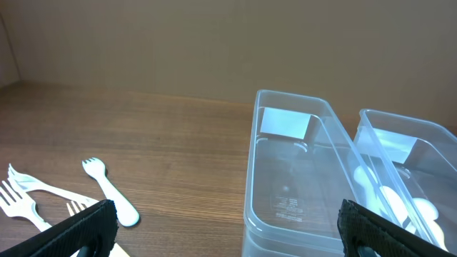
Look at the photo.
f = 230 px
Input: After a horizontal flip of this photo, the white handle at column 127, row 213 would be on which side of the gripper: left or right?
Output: right
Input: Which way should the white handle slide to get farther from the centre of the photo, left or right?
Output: left
